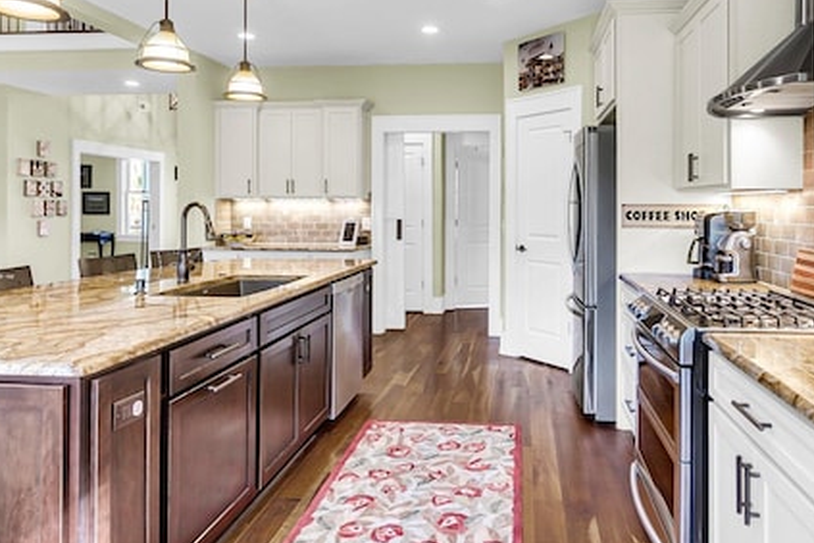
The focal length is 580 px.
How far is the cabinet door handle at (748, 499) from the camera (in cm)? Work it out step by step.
Edge pixels: (749, 462), (749, 525)
True span ≈ 16.1 cm
Span in pixels = 525 - 462 = 63 px
Depth = focal length * true span / span in pixels = 580 * 16.1 / 63 = 148.2 cm
